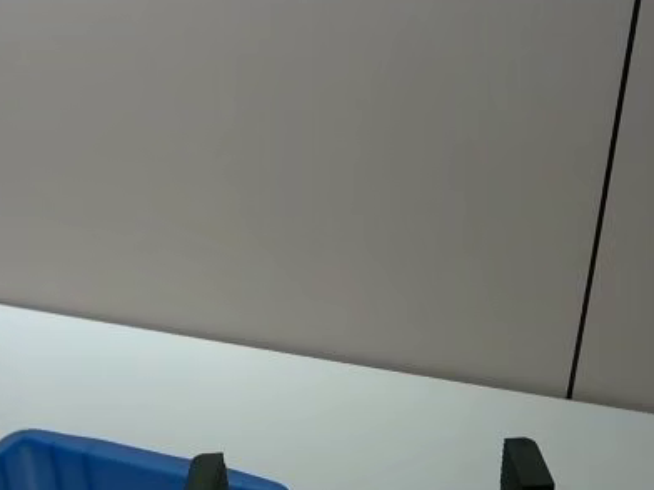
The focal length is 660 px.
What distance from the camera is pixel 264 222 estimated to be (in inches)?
23.09

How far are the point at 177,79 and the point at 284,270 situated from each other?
0.187 metres

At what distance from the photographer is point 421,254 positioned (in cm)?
55.1

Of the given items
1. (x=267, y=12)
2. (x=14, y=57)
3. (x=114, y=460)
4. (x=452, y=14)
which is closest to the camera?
(x=114, y=460)

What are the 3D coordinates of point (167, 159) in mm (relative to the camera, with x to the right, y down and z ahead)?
(-141, -75, 595)

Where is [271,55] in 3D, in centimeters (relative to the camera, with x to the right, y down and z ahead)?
(-4.5, -15.2, 54.4)

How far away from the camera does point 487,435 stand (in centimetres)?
49.0

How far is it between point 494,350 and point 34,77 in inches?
18.73

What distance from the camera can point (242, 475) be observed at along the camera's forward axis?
344mm

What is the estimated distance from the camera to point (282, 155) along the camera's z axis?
56.0 centimetres

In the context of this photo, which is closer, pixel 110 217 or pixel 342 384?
pixel 342 384

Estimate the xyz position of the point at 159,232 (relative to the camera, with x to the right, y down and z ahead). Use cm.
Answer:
(-15.7, -1.1, 62.4)

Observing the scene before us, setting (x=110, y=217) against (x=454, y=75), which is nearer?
(x=454, y=75)

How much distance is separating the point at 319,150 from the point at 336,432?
8.98 inches

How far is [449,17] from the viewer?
49.1cm

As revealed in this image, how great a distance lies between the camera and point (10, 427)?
1.665ft

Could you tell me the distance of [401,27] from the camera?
0.506 meters

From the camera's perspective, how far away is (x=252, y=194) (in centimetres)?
58.0

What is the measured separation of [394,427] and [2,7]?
492mm

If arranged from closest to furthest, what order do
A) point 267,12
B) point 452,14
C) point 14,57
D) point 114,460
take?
point 114,460 < point 452,14 < point 267,12 < point 14,57

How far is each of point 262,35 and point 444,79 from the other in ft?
0.498

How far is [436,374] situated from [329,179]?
19.8 cm

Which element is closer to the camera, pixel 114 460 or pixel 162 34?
pixel 114 460
